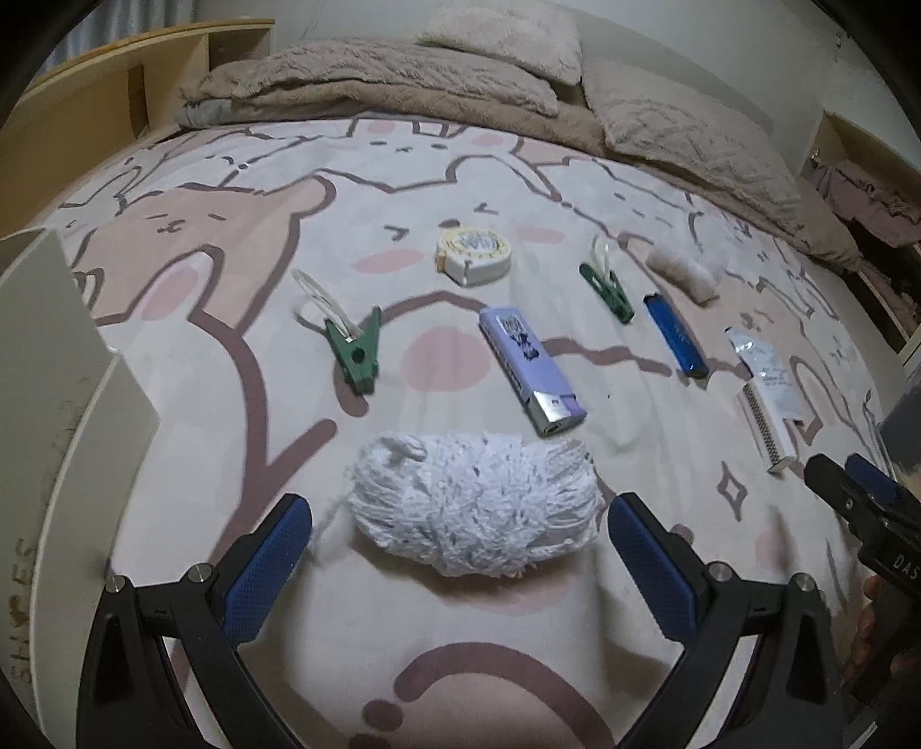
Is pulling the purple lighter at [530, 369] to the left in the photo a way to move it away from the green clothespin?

No.

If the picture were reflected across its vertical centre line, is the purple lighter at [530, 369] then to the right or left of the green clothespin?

Left.

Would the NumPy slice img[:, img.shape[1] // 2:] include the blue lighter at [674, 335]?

Yes.

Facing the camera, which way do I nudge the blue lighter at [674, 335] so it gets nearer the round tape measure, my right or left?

Right.

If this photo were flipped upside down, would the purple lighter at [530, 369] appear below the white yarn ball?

Yes.

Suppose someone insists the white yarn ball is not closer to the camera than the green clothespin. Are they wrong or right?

Wrong.

